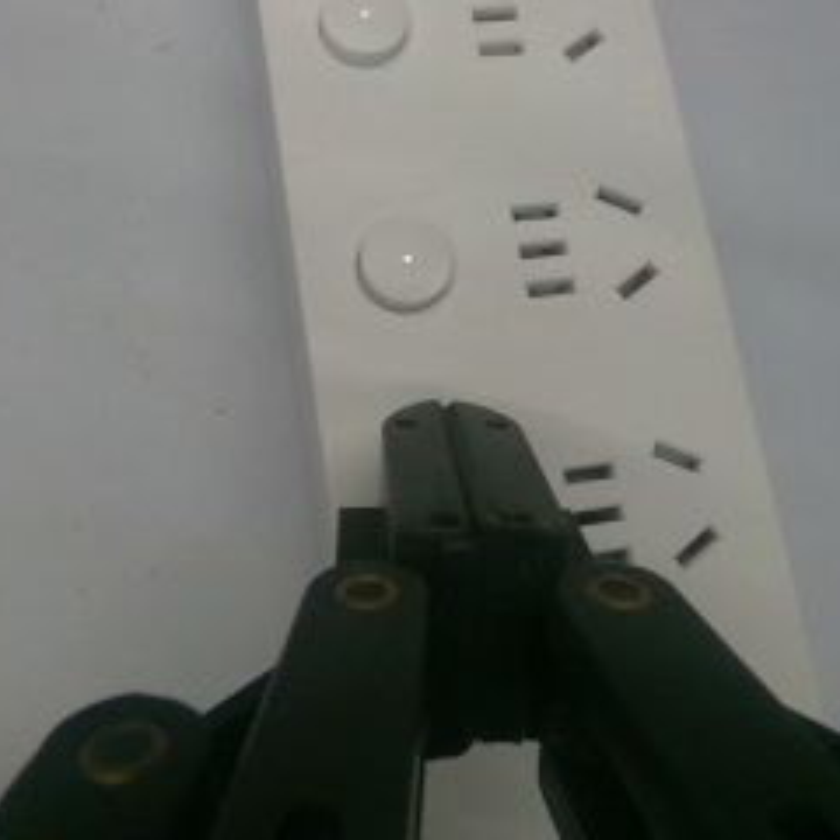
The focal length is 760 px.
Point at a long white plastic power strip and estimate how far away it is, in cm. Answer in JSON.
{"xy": [505, 281], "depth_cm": 12.2}
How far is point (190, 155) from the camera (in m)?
0.155
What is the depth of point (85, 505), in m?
0.139
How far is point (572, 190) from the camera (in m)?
0.126
